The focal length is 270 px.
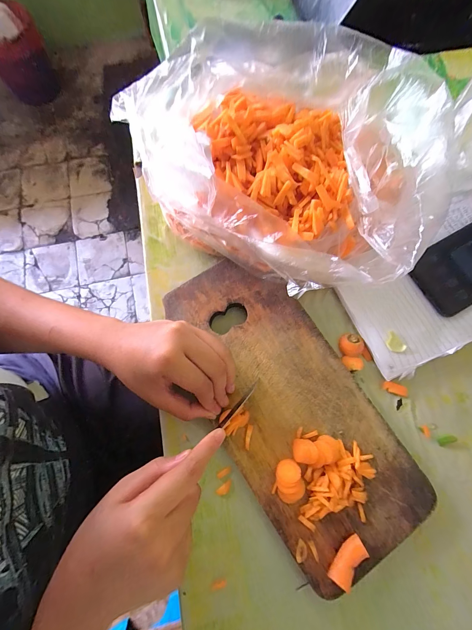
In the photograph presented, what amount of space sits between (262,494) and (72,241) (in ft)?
4.10

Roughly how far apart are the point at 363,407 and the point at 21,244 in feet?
4.55

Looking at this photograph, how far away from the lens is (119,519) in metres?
0.17

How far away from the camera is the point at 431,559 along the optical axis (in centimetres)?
24.1

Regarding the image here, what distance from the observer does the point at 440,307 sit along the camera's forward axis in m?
0.29

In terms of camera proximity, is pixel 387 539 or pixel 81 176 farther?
pixel 81 176

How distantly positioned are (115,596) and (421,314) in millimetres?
341

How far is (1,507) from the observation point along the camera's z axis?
0.21 m

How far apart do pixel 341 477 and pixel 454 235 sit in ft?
0.94

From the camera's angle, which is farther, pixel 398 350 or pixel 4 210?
pixel 4 210

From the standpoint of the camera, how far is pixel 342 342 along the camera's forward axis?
285 mm

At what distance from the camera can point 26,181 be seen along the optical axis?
122.5cm

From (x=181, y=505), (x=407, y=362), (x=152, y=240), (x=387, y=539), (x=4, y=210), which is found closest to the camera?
(x=181, y=505)

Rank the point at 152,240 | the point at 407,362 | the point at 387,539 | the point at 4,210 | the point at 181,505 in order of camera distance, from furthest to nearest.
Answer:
1. the point at 4,210
2. the point at 152,240
3. the point at 407,362
4. the point at 387,539
5. the point at 181,505

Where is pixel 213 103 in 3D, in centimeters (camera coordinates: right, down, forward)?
(-2.3, -20.8, 26.8)

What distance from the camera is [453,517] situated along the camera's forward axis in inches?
9.79

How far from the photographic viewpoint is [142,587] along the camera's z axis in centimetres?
16.9

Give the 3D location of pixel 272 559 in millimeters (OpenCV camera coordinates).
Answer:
(32, 214, 238)

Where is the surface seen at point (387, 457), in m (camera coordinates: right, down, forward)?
(0.138, 0.130, 0.249)

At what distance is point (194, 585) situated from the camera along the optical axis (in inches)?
9.12

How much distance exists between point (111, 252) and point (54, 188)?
0.43 metres

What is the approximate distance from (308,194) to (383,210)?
0.06 m
